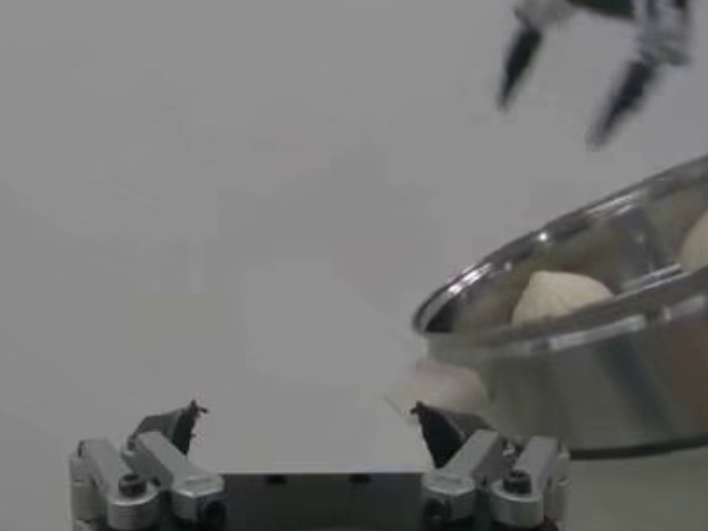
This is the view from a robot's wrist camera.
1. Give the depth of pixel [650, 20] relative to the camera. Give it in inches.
16.6 inches
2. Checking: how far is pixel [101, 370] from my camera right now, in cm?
57.9 centimeters
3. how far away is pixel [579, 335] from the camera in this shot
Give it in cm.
26.9 centimeters
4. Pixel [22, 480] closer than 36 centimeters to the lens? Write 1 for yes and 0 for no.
0
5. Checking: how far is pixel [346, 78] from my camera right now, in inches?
24.8 inches
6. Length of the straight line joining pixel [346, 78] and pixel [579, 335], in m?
0.440 meters
